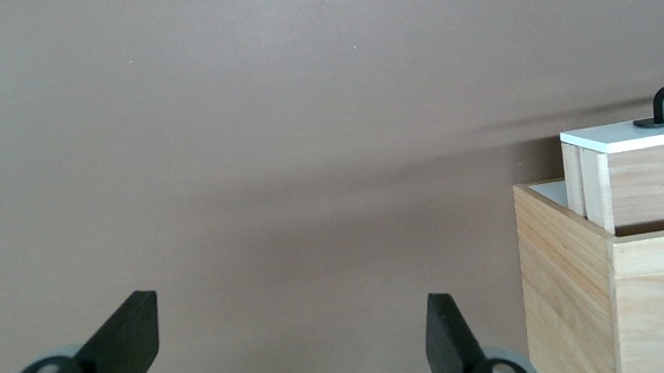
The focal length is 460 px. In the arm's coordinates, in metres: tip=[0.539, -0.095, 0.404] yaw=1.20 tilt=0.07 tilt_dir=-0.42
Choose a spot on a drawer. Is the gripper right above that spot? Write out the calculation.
Drawer: at (631, 177)
Spot straight below the gripper: (315, 129)
Gap right in the picture ≈ 0.313 m
Gap up in the picture ≈ -0.033 m
Picture right, in the arm's axes = (cos(yaw), sin(yaw)) = (cos(1.20), sin(1.20)) = (0.362, 0.932)
Picture up, in the arm's axes = (-sin(yaw), cos(yaw)) = (-0.932, 0.362)
Move = gap right × picture right + gap up × picture up = 0.313 × (0.362, 0.932) + (-0.033) × (-0.932, 0.362) = (0.144, 0.280) m
New position = tip + move = (0.539, -0.095) + (0.144, 0.280) = (0.683, 0.185) m
Length of the move = √(0.144² + 0.280²) = 0.315 m
Lined up (within 0.02 m)? 0.315 ≥ 0.02, so no
